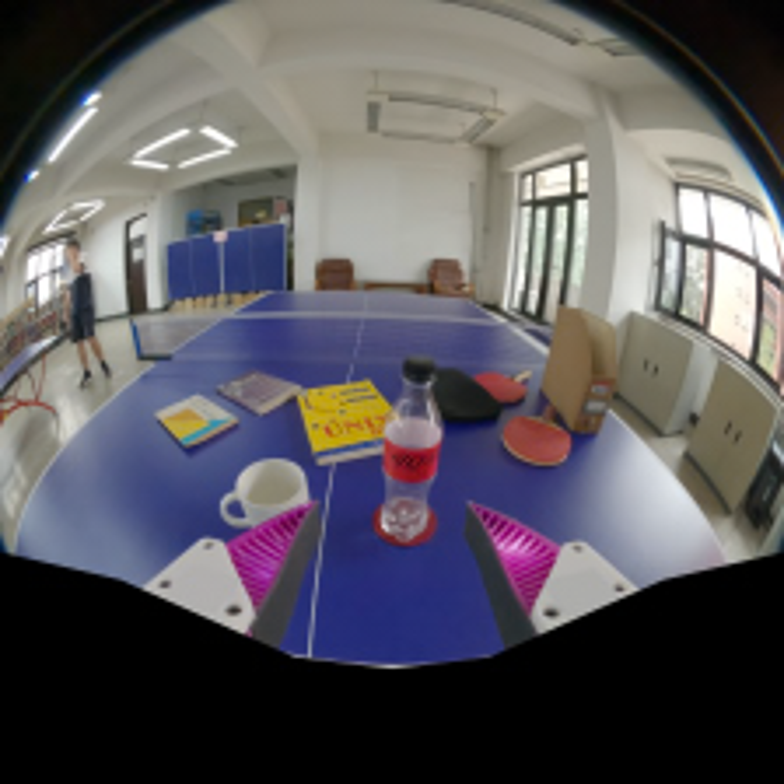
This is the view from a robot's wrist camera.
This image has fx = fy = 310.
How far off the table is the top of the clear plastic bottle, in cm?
It reaches 24.1 cm.
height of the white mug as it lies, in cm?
I'd say 9.6 cm.
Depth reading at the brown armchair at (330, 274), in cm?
Maybe 527.7 cm.
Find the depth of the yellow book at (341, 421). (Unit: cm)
The yellow book at (341, 421) sits about 60.2 cm away.
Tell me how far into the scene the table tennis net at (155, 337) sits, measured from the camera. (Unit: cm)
I'd say 95.5 cm.
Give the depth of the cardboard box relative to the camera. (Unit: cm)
60.7 cm from the camera.
